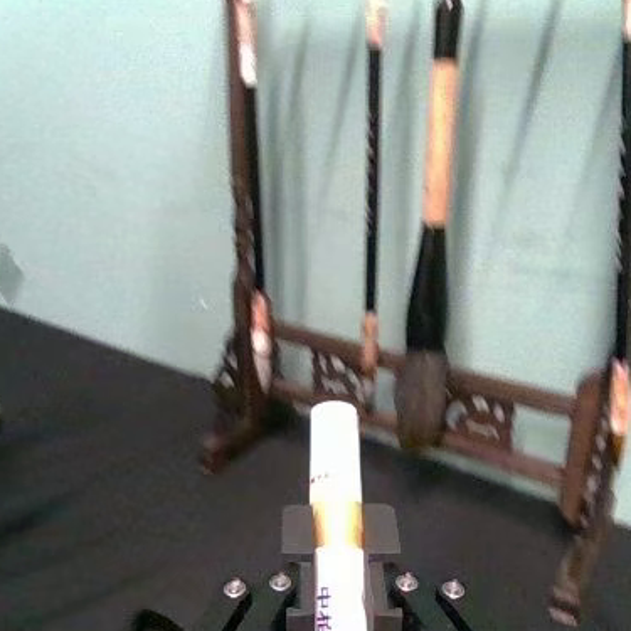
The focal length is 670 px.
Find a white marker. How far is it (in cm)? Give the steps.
Pixel: (335, 493)
Edges: (316, 529), (363, 528)
Size in the image = sqrt((363 - 316)^2 + (529 - 528)^2) = 47 px
Real size: about 1.1 cm
Distance from the camera = focal length * real size / size in the image = 670 * 1.1 / 47 = 15.7 cm
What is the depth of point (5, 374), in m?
0.636
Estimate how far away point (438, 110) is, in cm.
33.4
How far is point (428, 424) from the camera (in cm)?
38.9
